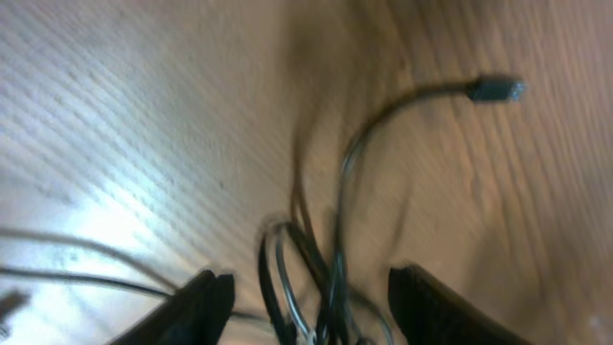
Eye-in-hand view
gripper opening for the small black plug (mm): 16
